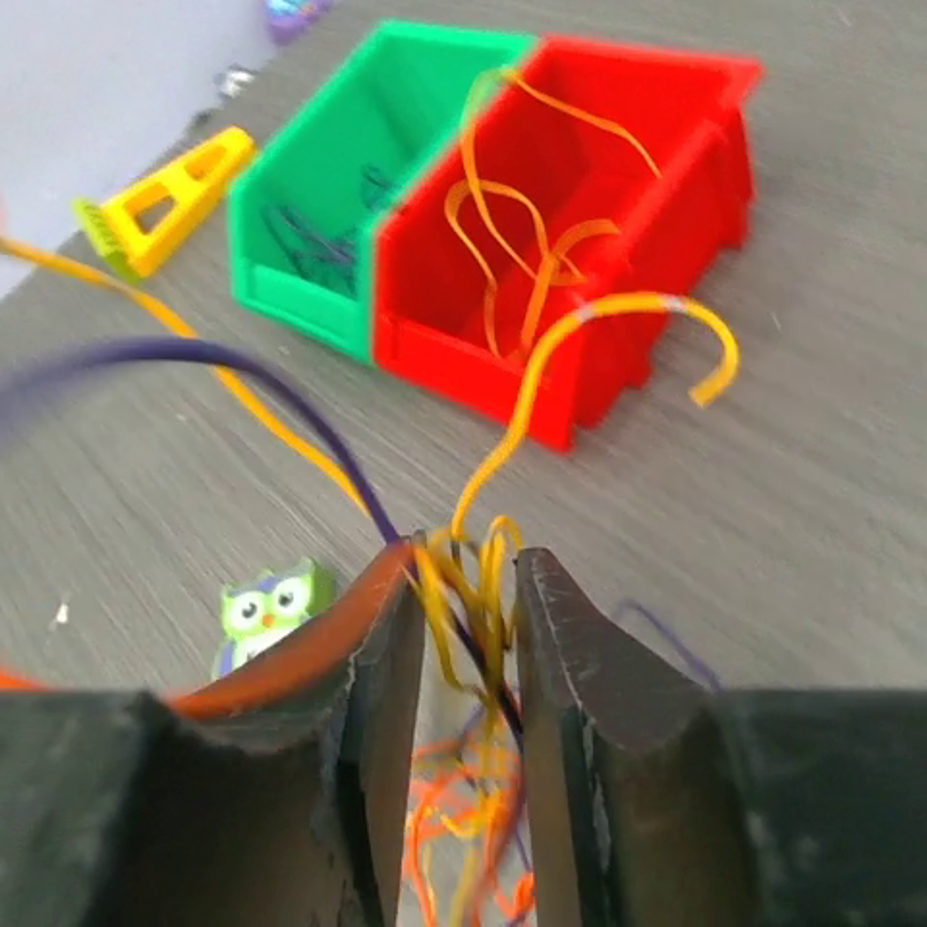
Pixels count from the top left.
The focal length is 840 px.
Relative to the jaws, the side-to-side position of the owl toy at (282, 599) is eighty-seven millimetres left.
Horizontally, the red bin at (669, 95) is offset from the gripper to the right.
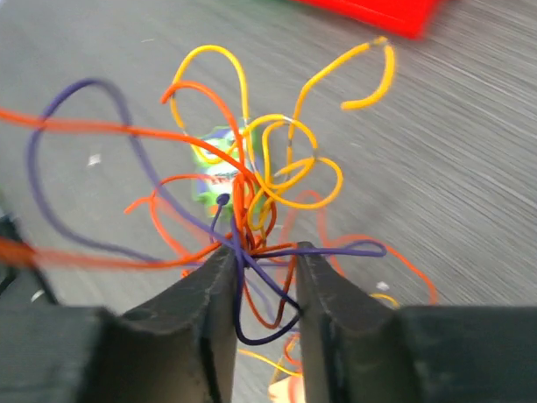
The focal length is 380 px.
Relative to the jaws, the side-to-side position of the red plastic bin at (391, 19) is seventy-seven millimetres right.
